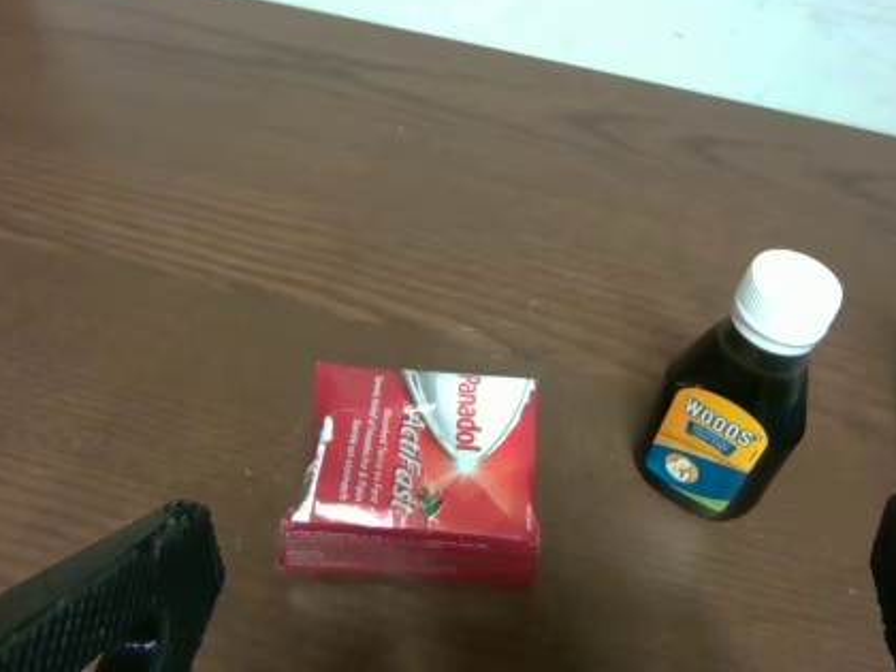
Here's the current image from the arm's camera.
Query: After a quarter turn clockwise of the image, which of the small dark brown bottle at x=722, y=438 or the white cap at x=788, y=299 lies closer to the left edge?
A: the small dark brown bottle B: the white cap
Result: A
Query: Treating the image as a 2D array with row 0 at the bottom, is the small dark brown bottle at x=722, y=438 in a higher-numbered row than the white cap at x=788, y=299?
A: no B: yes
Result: A
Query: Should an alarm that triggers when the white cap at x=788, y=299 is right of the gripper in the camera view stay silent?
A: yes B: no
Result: B
